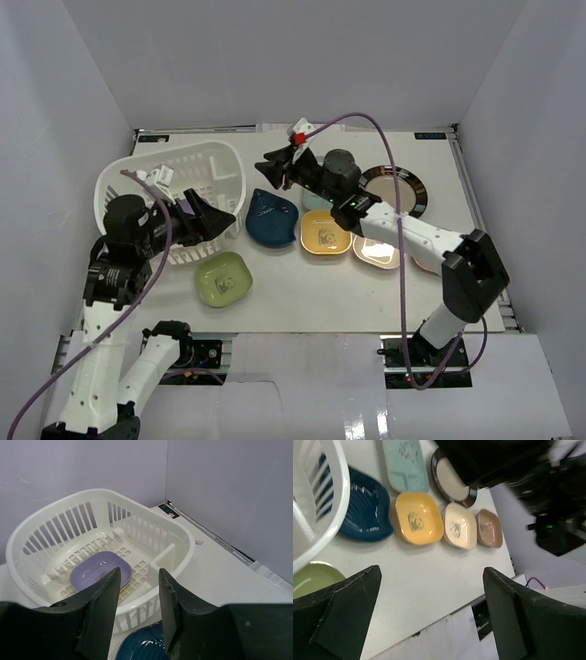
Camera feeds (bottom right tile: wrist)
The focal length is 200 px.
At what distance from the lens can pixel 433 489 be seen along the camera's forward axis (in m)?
0.62

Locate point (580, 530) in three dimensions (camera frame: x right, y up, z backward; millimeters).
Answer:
(208, 29, -286)

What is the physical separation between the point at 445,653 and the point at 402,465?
0.53 metres

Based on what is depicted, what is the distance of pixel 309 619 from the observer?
0.07 metres

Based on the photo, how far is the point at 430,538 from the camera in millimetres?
560

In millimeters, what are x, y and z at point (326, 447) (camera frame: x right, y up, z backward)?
(-164, 148, -278)

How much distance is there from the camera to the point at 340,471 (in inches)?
10.91

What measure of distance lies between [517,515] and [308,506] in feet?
2.49

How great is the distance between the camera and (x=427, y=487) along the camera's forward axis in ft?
1.90

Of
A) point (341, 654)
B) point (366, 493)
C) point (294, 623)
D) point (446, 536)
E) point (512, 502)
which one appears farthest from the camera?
point (512, 502)

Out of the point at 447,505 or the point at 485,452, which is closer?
the point at 485,452

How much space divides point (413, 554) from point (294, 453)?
1.076ft

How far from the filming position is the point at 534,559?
33.00 inches

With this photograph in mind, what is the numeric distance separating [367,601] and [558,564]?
835 millimetres

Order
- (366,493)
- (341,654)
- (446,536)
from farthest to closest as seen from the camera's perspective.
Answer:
(446,536)
(366,493)
(341,654)

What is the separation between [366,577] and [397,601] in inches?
14.20

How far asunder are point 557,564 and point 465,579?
0.42 m

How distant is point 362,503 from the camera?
0.44 metres

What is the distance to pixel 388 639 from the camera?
43.1 cm

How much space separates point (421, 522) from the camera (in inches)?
22.11

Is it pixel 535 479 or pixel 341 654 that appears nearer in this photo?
pixel 341 654

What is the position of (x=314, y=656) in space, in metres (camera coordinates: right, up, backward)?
(-0.049, -0.041, -0.075)

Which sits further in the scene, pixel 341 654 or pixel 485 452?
pixel 485 452
